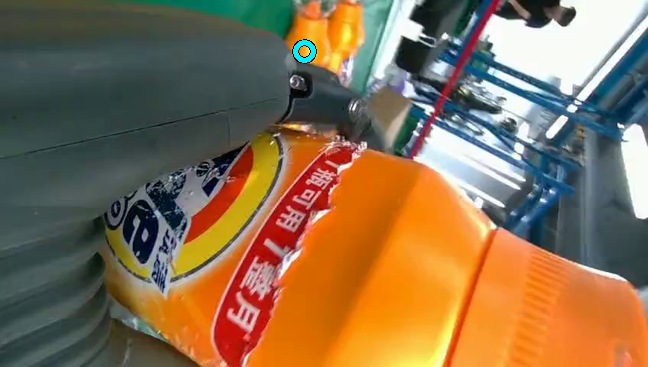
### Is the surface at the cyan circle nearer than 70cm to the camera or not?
yep

